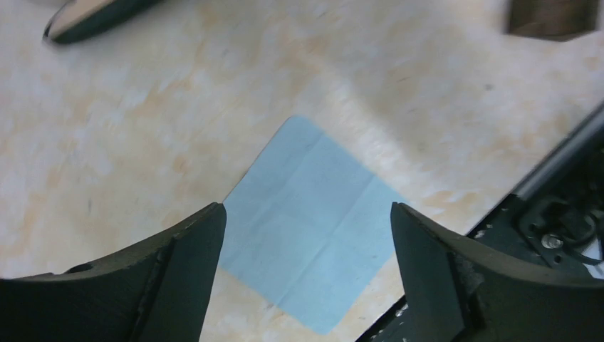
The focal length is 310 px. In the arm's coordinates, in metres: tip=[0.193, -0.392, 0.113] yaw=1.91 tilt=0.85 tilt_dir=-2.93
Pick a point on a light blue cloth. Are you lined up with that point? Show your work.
Light blue cloth: pixel (309, 247)
Going straight down, the gripper lands at: (289, 191)
Error right in the image ≈ 0.017 m
Error up in the image ≈ -0.046 m
Image right, in the arm's axes = (cos(yaw), sin(yaw)) = (cos(1.91), sin(1.91)) = (-0.333, 0.943)
Image up, in the arm's axes = (-sin(yaw), cos(yaw)) = (-0.943, -0.333)
Move = error right × image right + error up × image up = 0.017 × (-0.333, 0.943) + (-0.046) × (-0.943, -0.333) = (0.038, 0.031) m
Target = tip + move = (0.193, -0.392) + (0.038, 0.031) = (0.231, -0.361) m
Distance to move = √(0.038² + 0.031²) = 0.049 m
Lined up (within 0.02 m)? 0.049 ≥ 0.02, so no
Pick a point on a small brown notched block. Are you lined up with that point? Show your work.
Small brown notched block: pixel (556, 21)
Going straight down, the gripper lands at: (289, 191)
Error right in the image ≈ 0.216 m
Error up in the image ≈ 0.140 m
Image right, in the arm's axes = (cos(yaw), sin(yaw)) = (cos(1.91), sin(1.91)) = (-0.333, 0.943)
Image up, in the arm's axes = (-sin(yaw), cos(yaw)) = (-0.943, -0.333)
Move = error right × image right + error up × image up = 0.216 × (-0.333, 0.943) + 0.140 × (-0.943, -0.333) = (-0.204, 0.157) m
Target = tip + move = (0.193, -0.392) + (-0.204, 0.157) = (-0.011, -0.235) m
Distance to move = √((-0.204)² + 0.157²) = 0.257 m
Lined up (within 0.02 m)? 0.257 ≥ 0.02, so no
